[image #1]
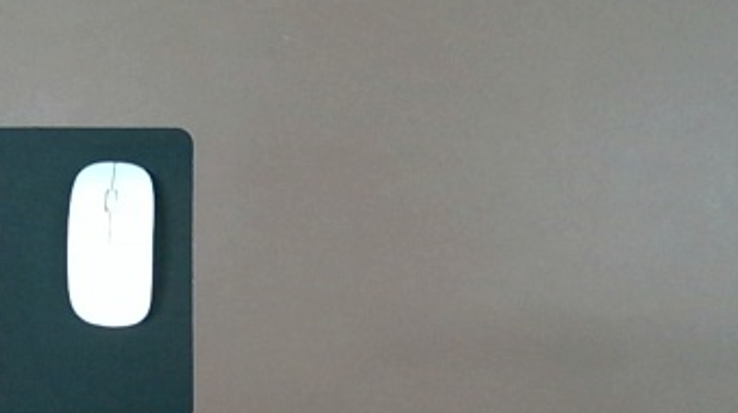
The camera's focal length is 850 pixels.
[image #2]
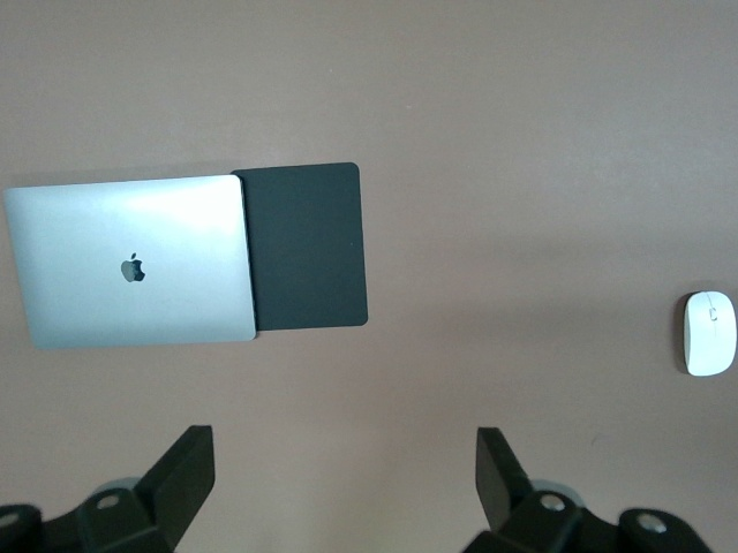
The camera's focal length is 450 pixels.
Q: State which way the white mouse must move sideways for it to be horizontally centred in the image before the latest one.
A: right
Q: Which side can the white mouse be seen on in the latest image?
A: right
